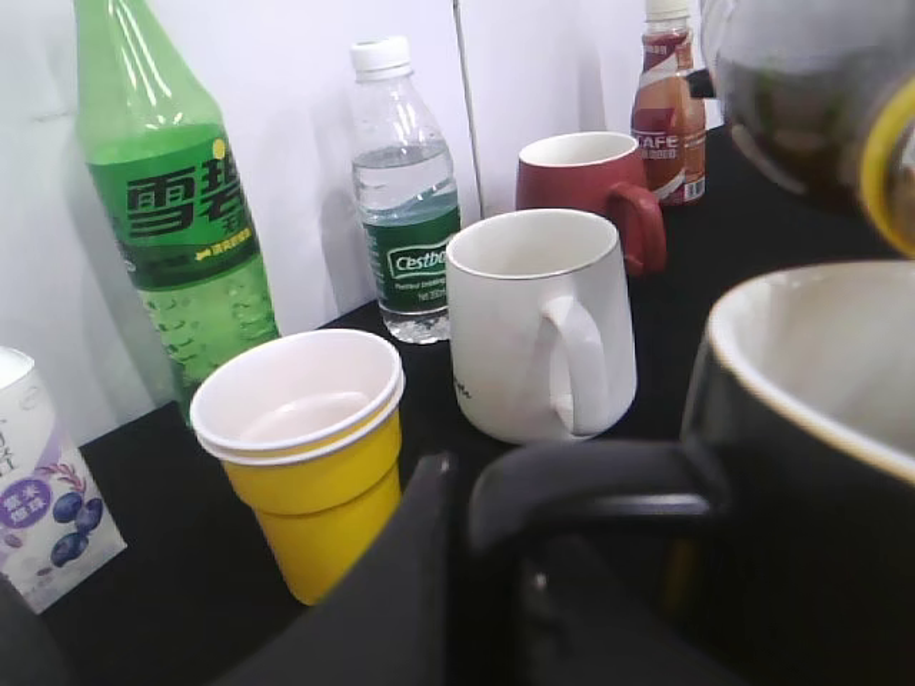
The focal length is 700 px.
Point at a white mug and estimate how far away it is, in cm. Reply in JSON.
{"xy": [538, 299], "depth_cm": 27.5}
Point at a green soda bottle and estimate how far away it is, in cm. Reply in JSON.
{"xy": [153, 142], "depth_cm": 26.9}
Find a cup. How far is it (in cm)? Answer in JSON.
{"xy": [592, 172], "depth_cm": 39.4}
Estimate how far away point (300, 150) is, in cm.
39.5
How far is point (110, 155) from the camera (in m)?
0.27
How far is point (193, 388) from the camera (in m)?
0.32
